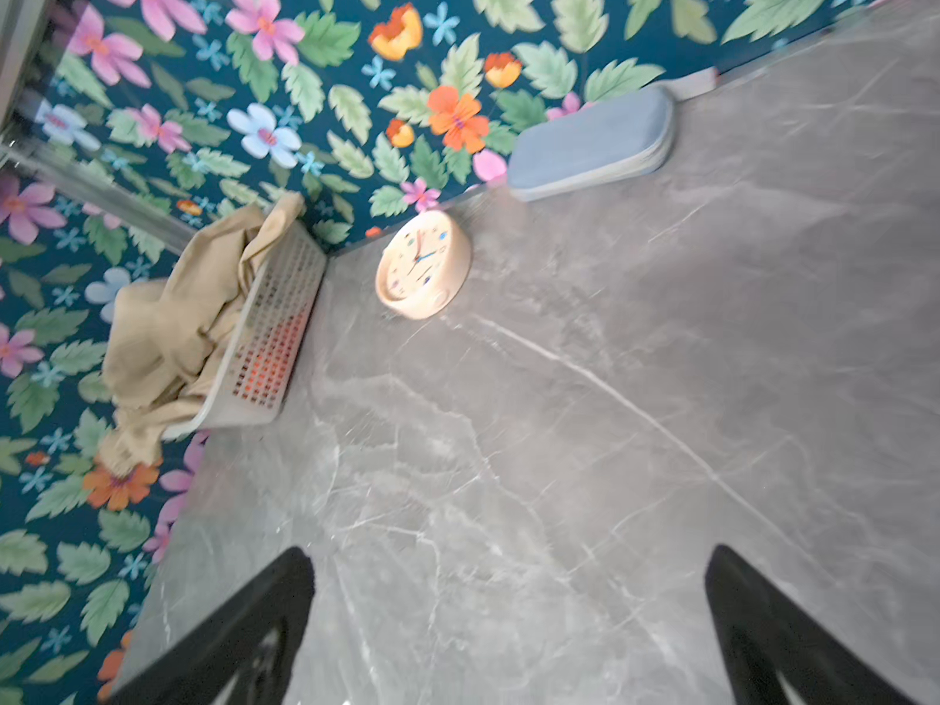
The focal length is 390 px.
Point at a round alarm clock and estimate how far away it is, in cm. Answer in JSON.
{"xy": [426, 260], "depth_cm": 46.8}
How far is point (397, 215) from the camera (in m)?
0.622
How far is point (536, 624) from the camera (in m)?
0.273
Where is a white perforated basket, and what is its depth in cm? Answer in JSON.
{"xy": [253, 375], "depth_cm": 53.2}
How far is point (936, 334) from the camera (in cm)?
21.8
